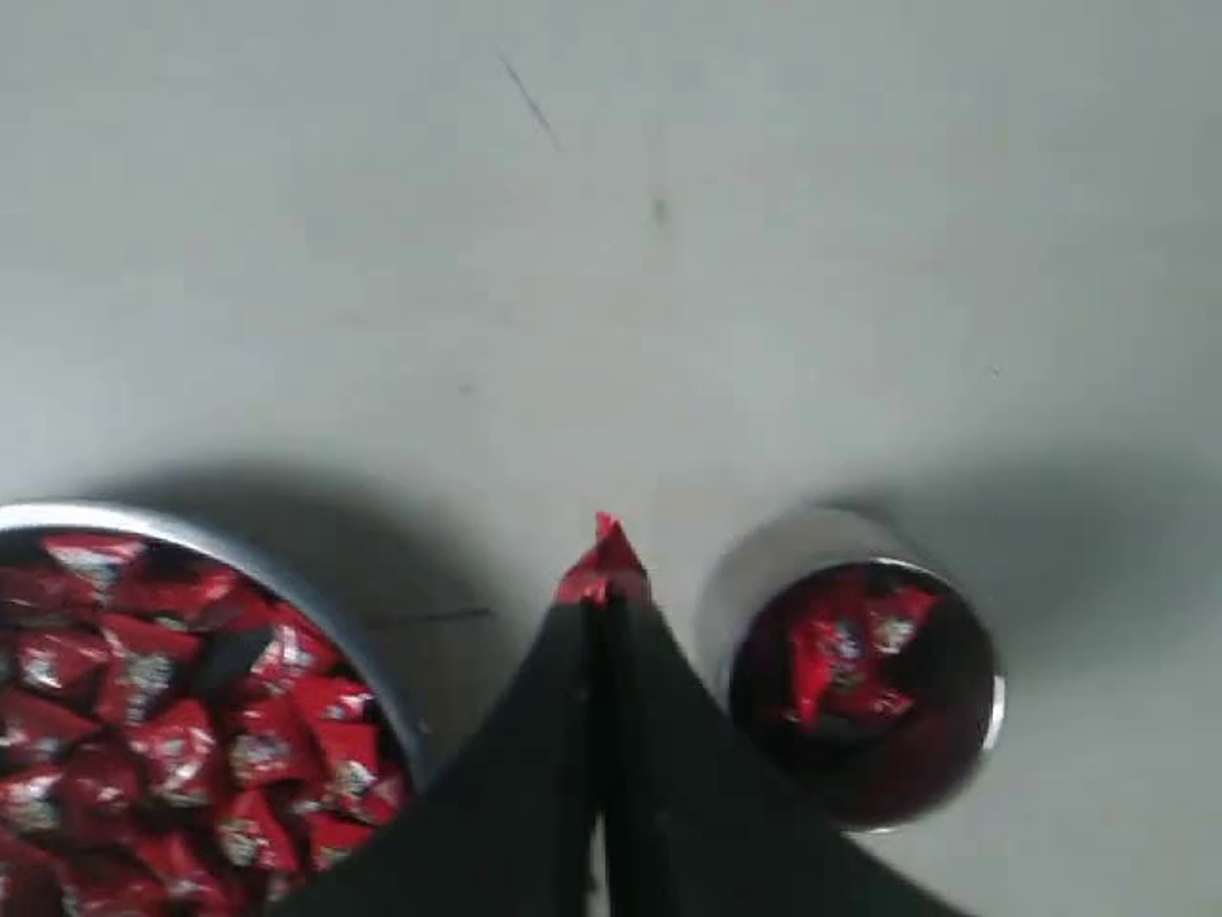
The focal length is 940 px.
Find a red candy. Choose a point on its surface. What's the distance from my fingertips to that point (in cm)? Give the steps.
Where the fingertips would meet: at (602, 669), depth ≈ 12.0 cm
Red candy: at (180, 749), depth ≈ 28.6 cm
Ahead = object depth - fingertip depth = 28.6 - 12.0 = 16.6 cm
Right of the fingertips ≈ -12.8 cm
Down from the fingertips ≈ 6.8 cm
Straight-line distance = √(ahead² + right² + down²) = √(16.6² + (-12.8)² + 6.8²) = 22.0 cm
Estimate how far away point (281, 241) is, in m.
0.300
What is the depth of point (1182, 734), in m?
0.298
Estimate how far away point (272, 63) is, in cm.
30.0
